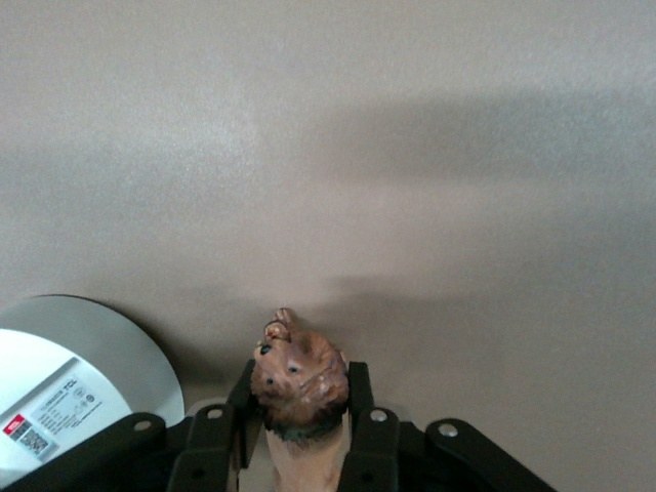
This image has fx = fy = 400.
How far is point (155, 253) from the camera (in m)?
0.181
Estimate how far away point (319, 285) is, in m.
0.180
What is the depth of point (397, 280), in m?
0.177
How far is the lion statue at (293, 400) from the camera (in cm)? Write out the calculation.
Real span ≈ 2.8 cm
Edges: (258, 402), (347, 398)
Span in pixels = √((347 − 258)² + (402 − 398)²) = 89 px
Depth = focal length × real span / span in pixels = 400 × 2.8 / 89 = 12.6 cm
